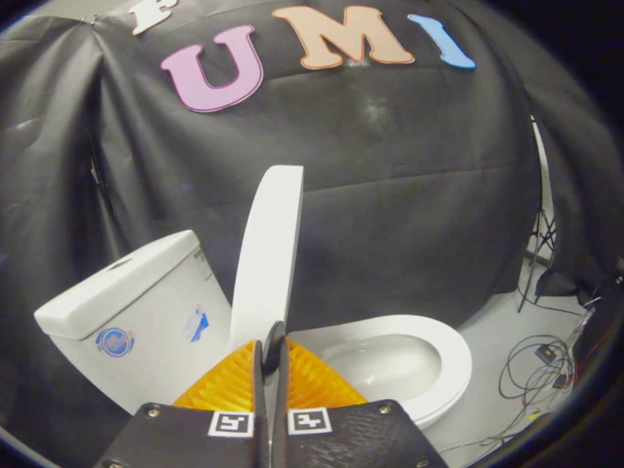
true distance the surface at (213, 417) to the surface at (443, 196) = 757 mm.
line length the surface at (102, 266) to the surface at (345, 100) = 820 mm.
the surface at (443, 196)-the surface at (102, 266) closer to camera = The surface at (102, 266).
the surface at (213, 417) z distance from camera = 56 mm.
